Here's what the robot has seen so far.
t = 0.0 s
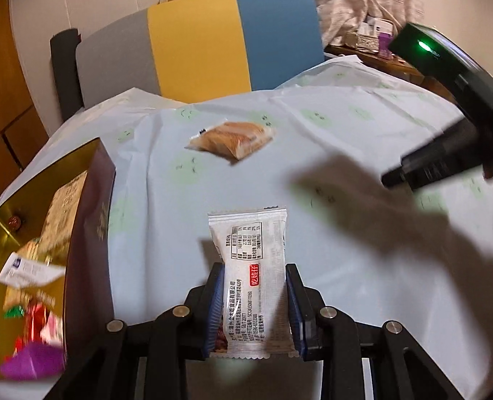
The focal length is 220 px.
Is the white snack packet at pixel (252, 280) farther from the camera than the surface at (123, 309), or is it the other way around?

The surface at (123, 309)

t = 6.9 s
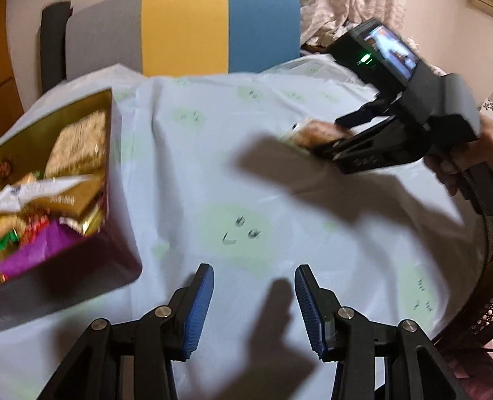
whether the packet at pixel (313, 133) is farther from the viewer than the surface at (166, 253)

Yes

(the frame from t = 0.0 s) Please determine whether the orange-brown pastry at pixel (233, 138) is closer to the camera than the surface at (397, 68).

Yes

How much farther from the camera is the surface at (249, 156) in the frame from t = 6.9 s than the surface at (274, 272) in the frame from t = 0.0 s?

11.8 centimetres

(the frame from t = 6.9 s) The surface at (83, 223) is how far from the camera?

13.1 centimetres

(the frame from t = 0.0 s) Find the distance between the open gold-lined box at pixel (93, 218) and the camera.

14.8 centimetres

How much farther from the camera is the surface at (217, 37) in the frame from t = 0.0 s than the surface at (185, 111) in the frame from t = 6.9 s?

44.3 centimetres

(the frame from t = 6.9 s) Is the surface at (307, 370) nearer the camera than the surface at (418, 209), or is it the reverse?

The surface at (307, 370)

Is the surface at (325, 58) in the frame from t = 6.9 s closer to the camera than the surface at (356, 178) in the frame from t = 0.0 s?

No

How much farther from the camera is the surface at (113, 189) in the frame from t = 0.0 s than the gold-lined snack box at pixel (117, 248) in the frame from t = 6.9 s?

12.9 centimetres

